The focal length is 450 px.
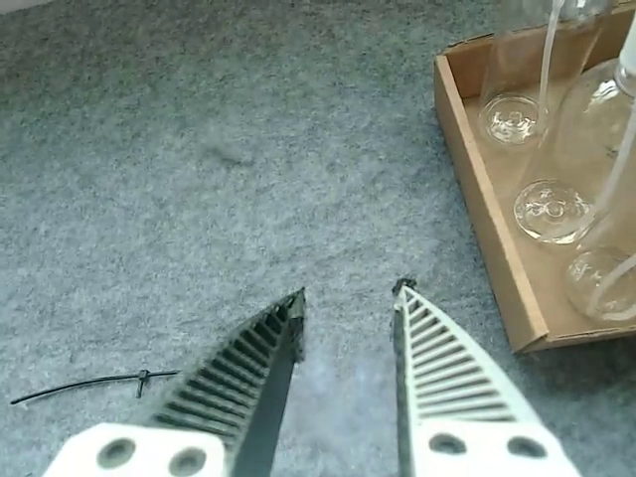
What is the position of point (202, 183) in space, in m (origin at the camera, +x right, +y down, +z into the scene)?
(-0.072, -0.034, 0.280)

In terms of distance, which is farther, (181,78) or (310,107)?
(181,78)

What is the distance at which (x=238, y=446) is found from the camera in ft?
0.267

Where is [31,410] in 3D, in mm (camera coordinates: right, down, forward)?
(-155, 94, 242)

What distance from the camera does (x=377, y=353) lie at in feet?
0.729

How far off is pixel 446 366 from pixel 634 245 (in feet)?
0.577

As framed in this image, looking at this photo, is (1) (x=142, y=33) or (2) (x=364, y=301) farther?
(1) (x=142, y=33)

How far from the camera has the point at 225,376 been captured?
99 millimetres

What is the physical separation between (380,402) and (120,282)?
0.530 feet

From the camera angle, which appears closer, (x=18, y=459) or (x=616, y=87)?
(x=616, y=87)

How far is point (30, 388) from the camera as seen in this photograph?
0.248 metres

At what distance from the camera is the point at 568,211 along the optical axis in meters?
0.230

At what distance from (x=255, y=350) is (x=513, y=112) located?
0.219 m

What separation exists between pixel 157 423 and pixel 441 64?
0.721ft

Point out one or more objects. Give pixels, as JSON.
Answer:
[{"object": "black cable tie", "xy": [143, 377]}]

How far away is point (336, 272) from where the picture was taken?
242mm

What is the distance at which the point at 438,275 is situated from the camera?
0.232 metres

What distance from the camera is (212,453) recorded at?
2.91 inches
